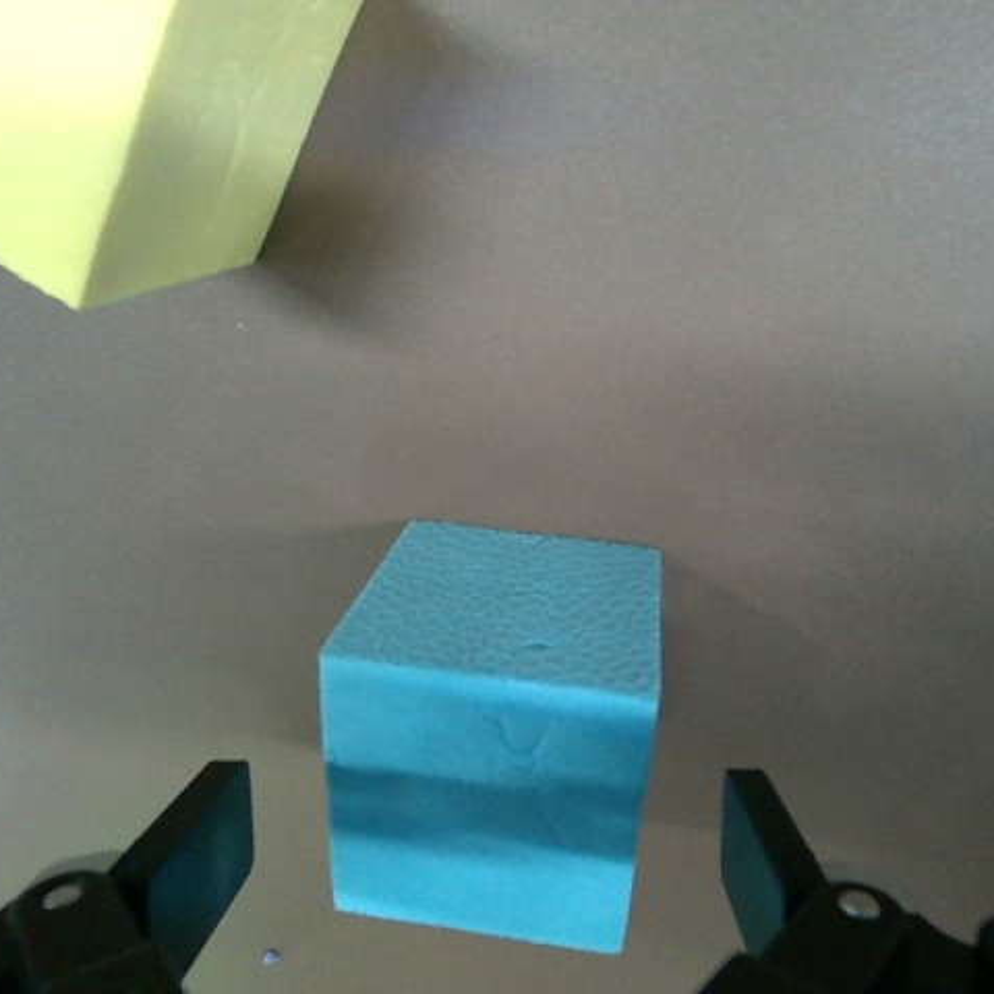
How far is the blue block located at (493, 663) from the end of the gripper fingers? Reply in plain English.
The gap between the jaw tips and the blue block located at (493, 663) is about 48 mm.
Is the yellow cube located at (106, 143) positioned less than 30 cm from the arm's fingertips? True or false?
True.
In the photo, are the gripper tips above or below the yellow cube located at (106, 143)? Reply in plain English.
The gripper tips appear below the yellow cube located at (106, 143) in the photo.
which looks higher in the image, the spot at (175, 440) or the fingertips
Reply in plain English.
The spot at (175, 440) is higher in the image.
